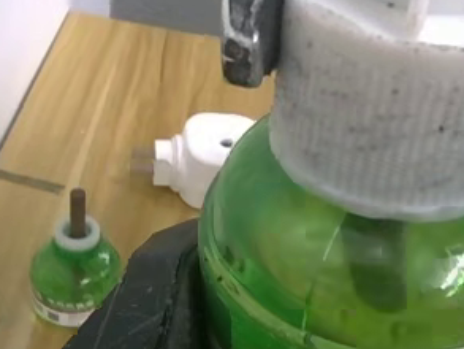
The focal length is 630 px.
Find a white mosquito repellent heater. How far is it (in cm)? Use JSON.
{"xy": [201, 154], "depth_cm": 36.6}
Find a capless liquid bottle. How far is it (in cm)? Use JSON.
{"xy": [73, 270], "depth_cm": 29.0}
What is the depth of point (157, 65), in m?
0.504
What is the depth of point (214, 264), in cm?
7.0
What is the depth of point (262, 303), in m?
0.066
